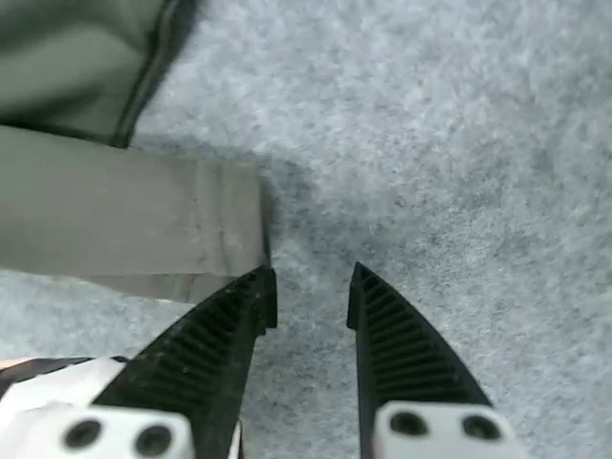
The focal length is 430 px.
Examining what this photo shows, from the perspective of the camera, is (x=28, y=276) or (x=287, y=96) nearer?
(x=287, y=96)

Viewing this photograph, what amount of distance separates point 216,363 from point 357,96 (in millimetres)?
83

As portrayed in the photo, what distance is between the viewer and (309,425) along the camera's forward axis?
19.9 cm

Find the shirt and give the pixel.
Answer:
(95,214)

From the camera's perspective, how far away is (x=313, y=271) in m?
0.16

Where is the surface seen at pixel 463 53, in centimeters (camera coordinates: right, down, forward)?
(4.5, -4.7, 12.0)

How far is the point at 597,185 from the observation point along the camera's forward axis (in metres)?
0.14

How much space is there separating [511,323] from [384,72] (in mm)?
108

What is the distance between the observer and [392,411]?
0.08 metres

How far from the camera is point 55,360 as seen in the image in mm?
183

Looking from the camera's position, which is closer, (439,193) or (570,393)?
(439,193)

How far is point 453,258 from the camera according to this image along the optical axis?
15.3 centimetres

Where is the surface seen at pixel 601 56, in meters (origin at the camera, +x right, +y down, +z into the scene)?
(0.083, -0.046, 0.120)

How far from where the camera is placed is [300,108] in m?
0.13

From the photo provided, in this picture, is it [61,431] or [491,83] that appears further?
[491,83]

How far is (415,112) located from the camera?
128mm

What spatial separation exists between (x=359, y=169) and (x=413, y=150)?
0.058 feet

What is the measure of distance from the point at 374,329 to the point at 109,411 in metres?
0.06
